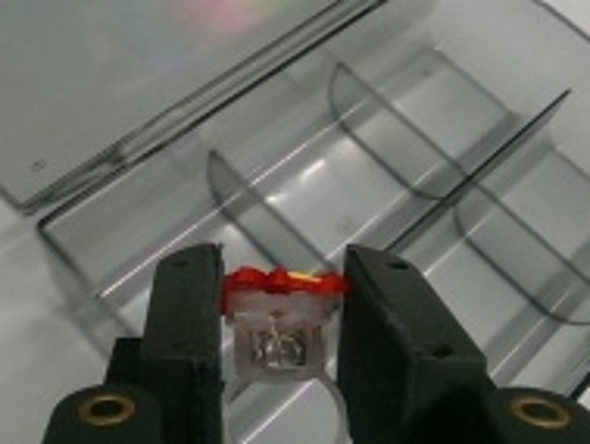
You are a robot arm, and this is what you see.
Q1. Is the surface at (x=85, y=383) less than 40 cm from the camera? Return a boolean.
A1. True

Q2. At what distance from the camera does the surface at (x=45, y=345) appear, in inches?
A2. 7.8 in

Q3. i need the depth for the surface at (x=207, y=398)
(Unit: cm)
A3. 7.4 cm

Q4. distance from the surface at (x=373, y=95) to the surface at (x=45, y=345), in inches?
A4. 5.3 in

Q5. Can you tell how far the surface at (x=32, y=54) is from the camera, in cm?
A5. 24.5 cm

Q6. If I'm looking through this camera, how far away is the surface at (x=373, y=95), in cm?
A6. 23.5 cm

